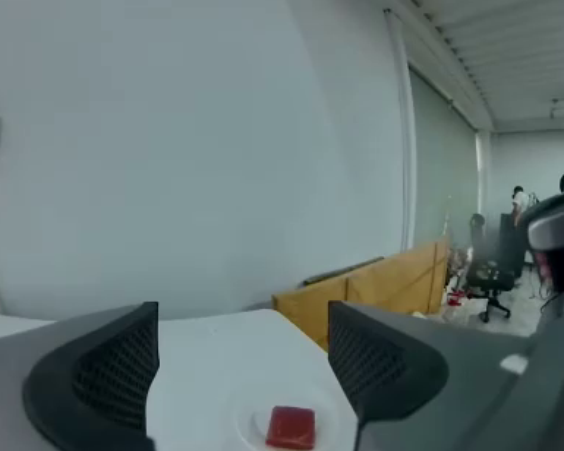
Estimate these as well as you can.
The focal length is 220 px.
What distance is the surface at [405, 249] from the camera at?
A: 140.8 centimetres B: 84.1 centimetres
Answer: A
In this picture, how far from the camera is the surface at [153, 194]?
A: 93.8 centimetres B: 158.7 centimetres C: 55.5 centimetres D: 32.8 centimetres
Answer: C
The surface at [208, 246] — depth?
A: 35.9 centimetres B: 67.7 centimetres
Answer: B
Is it the case that the surface at [437, 230] is closer to the camera than the surface at [381, 139]?
A: No B: Yes
Answer: A
From this vantage point, how far off is the surface at [284, 32]?
A: 22.4 centimetres B: 71.0 centimetres C: 39.9 centimetres
Answer: B
Estimate the distance from the camera to the surface at [66, 78].
A: 50.8 centimetres B: 34.7 centimetres C: 74.3 centimetres
Answer: B
What is the direct line distance between the surface at [153, 194] and the surface at [66, 78]?
A: 42.9 centimetres B: 70.9 centimetres
Answer: A
